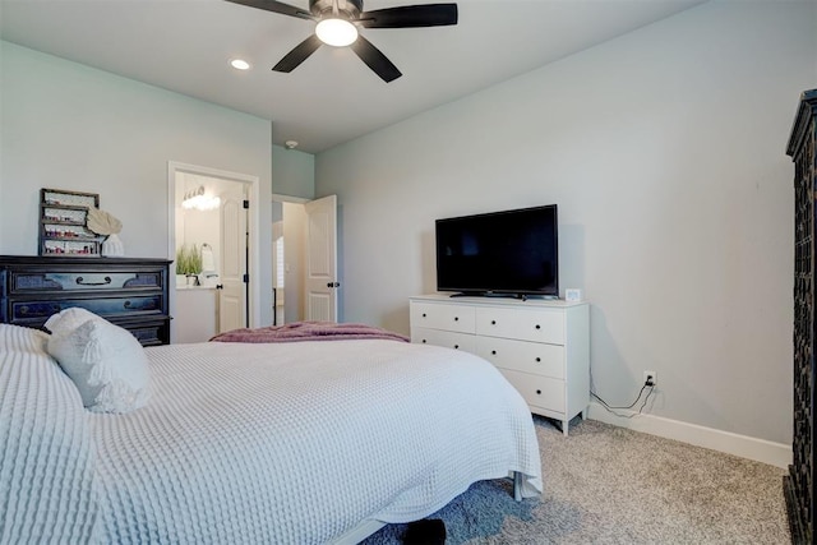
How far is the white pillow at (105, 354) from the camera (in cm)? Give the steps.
Endpoints: (67, 308), (135, 410)
Actual span ≈ 34.5 cm
Apparent span = √((135 − 67)² + (410 − 308)²) = 123 px
Focal length ≈ 380 px
Depth = focal length × actual span / apparent span = 380 × 34.5 / 123 = 106.6 cm
